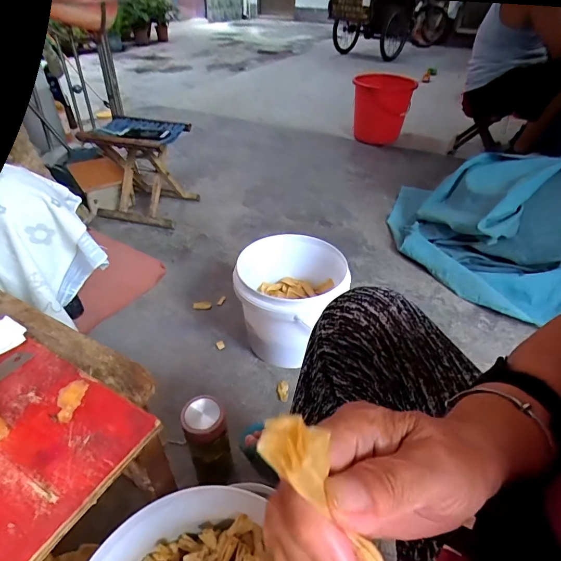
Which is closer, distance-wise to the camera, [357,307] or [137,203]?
[357,307]

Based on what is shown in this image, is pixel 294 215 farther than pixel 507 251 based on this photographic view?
Yes

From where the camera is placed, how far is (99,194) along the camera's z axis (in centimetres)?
134.5

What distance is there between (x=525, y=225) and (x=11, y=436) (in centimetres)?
129.4

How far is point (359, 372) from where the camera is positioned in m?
0.382

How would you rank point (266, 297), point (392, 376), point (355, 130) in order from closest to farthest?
point (392, 376)
point (266, 297)
point (355, 130)

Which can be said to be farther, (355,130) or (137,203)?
(355,130)

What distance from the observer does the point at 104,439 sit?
0.287 m

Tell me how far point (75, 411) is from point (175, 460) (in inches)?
18.41

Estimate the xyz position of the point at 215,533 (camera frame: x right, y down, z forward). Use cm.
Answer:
(-8.2, 31.7, 47.5)

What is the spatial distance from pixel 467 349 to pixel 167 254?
2.987ft

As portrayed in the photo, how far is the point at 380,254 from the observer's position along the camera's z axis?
1.275 m

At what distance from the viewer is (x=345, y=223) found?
1.384m

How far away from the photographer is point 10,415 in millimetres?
298

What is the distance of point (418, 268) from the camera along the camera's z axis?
1.217 m

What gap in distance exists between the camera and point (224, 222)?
136.5 cm

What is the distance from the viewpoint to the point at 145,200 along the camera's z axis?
149.4cm

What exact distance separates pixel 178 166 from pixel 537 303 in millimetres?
1536

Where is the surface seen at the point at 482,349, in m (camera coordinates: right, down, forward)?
(0.519, 0.178, 0.974)

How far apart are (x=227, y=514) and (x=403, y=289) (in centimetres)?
87.0

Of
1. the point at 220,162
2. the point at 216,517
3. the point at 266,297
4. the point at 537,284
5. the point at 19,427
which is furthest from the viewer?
the point at 220,162

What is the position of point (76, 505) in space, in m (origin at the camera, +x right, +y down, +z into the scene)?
(-0.135, 0.149, 0.252)
